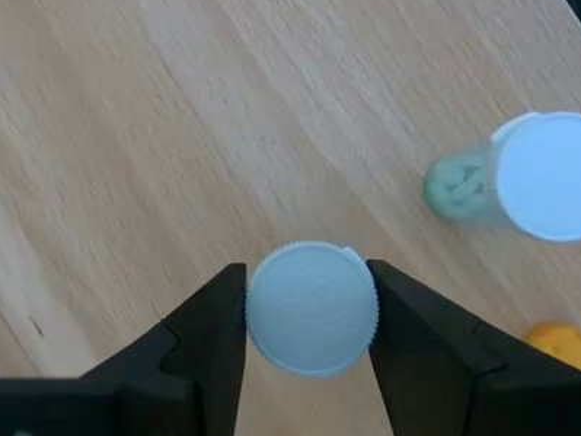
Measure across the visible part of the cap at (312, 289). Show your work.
Real size ≈ 2.5 cm
Opposite edges: (312, 242), (312, 375)
Size in pixels = 375 - 242 = 133 px
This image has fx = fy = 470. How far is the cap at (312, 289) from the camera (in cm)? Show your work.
Depth = focal length · real size / size in pixels = 470 · 2.5 / 133 = 8.8 cm
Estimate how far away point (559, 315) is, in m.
0.150
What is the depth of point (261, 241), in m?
0.158
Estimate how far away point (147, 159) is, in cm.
16.1
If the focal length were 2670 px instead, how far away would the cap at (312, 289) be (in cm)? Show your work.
Depth = focal length · real size / size in pixels = 2670 · 2.5 / 133 = 50.2 cm
